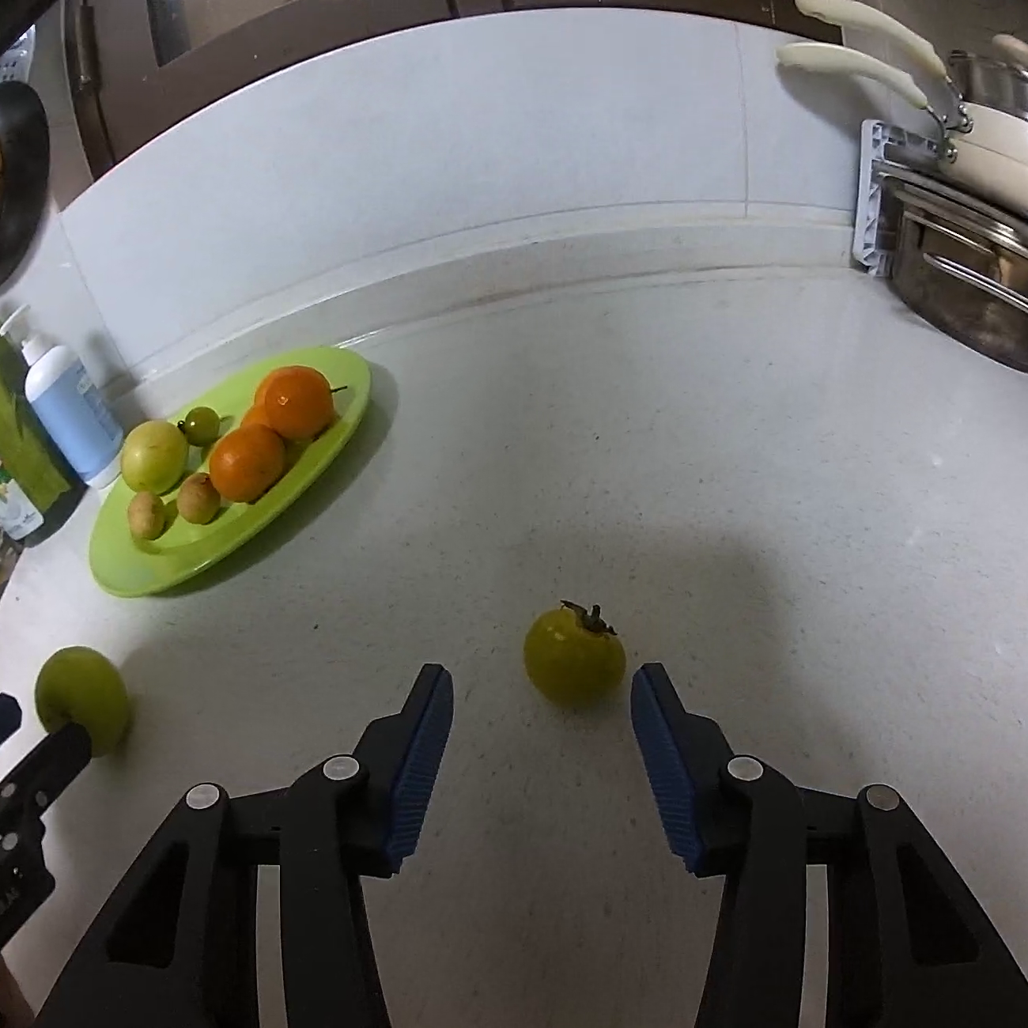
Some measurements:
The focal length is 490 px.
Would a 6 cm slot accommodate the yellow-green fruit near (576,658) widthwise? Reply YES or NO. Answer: YES
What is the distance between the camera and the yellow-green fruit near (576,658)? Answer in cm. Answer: Looks like 12.9 cm.
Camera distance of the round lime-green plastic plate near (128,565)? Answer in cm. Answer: Depth: 20.2 cm.
